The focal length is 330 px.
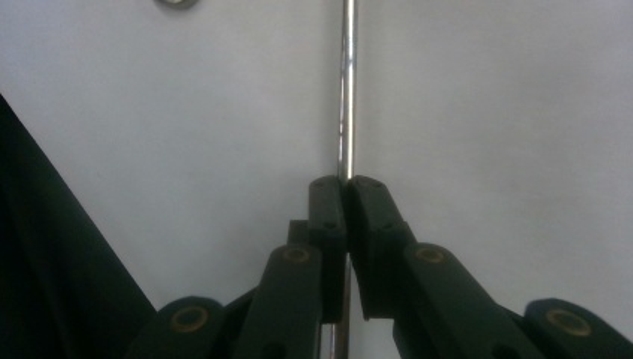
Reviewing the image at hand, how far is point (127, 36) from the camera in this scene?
11.2 cm

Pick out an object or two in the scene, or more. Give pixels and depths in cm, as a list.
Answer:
- thin metal rod (345, 90): 11.4 cm
- white table (485, 112): 11.6 cm

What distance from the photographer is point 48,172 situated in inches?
4.63

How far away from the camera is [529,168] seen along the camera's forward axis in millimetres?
119

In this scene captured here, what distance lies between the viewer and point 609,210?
0.396 feet

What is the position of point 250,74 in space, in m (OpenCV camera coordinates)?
(-0.023, -0.037, 0.114)

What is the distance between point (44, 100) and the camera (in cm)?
11.4

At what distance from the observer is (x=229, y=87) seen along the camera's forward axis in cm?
11.5

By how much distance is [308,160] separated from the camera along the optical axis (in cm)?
11.8

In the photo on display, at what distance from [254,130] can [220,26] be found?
0.124ft

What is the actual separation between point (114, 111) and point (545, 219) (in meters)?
0.16

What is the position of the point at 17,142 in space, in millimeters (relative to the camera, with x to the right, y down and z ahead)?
(-108, -13, 116)

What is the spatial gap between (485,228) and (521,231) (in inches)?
0.54

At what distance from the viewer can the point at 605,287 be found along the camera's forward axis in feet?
0.41

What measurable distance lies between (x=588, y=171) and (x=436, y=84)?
6.6cm
